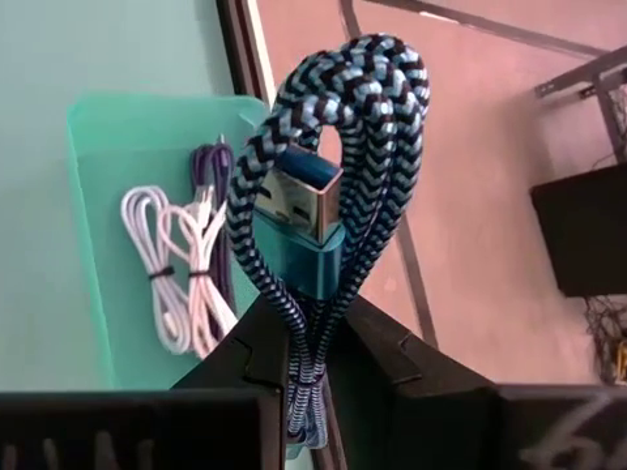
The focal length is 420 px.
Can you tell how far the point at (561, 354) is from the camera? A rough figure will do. 211 cm.
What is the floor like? The floor is a pinkish, smooth-looking surface with dark lines across it.
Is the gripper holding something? Yes, it is.
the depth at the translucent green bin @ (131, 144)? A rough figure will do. 27 cm.
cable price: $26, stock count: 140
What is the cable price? The cable price is $26.
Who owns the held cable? I can't tell from the photo who owns it.
